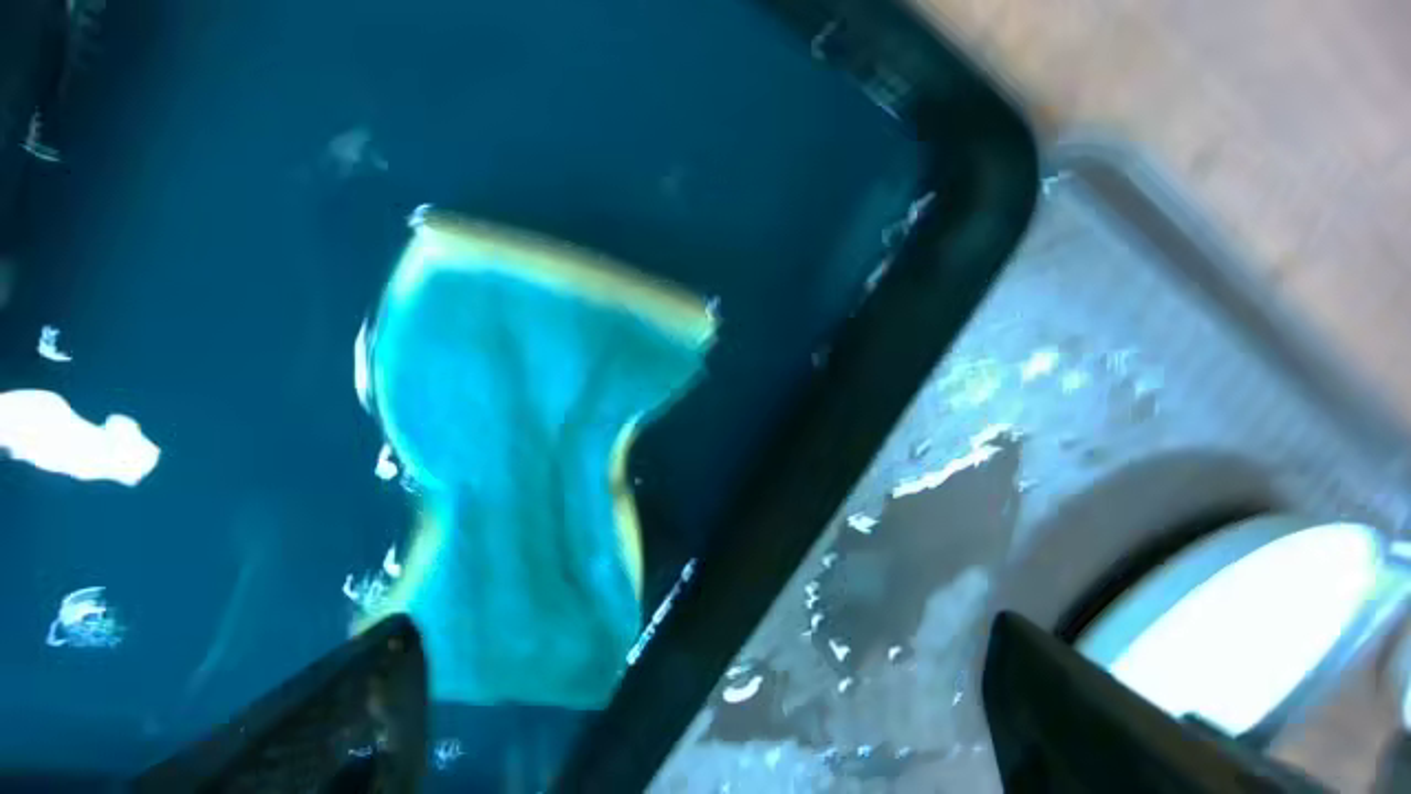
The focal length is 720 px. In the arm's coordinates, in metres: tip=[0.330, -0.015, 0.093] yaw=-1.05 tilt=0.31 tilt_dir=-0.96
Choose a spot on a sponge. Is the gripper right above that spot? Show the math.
Sponge: pixel (519, 508)
Going straight down, the gripper lands at: (601, 418)
Error right in the image ≈ -0.020 m
Error up in the image ≈ -0.021 m
Image right, in the arm's axes = (cos(yaw), sin(yaw)) = (cos(-1.05), sin(-1.05)) = (0.498, -0.867)
Image up, in the arm's axes = (-sin(yaw), cos(yaw)) = (0.867, 0.498)
Move = error right × image right + error up × image up = -0.020 × (0.498, -0.867) + (-0.021) × (0.867, 0.498) = (-0.028, 0.007) m
New position = tip + move = (0.330, -0.015) + (-0.028, 0.007) = (0.302, -0.008) m
Length of the move = √((-0.028)² + 0.007²) = 0.029 m
Lined up (within 0.02 m)? 0.029 ≥ 0.02, so no
